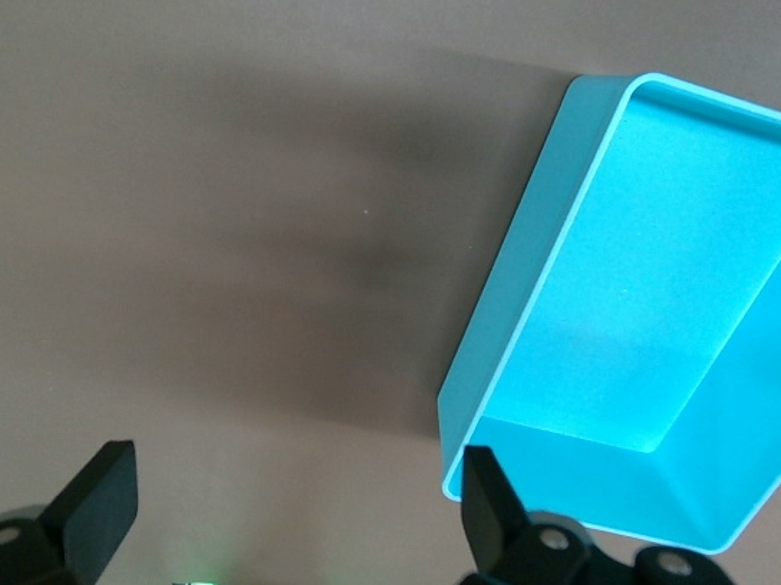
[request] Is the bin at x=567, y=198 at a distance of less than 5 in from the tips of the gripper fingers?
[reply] No.
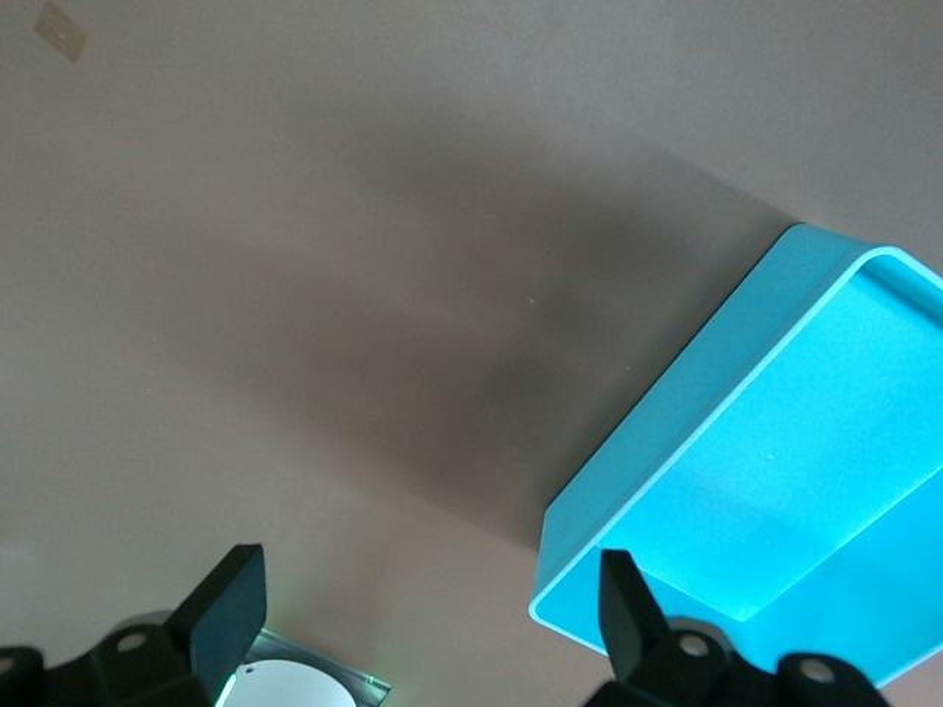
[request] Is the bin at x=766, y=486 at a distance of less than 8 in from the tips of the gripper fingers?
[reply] No.
